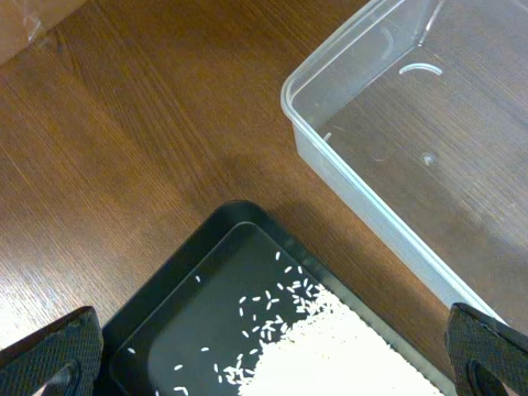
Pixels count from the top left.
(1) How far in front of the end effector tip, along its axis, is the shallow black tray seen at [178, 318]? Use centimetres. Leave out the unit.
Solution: 14.5
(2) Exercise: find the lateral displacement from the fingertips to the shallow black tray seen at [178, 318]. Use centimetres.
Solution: left 7.9
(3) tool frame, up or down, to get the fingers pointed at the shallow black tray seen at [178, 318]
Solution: down
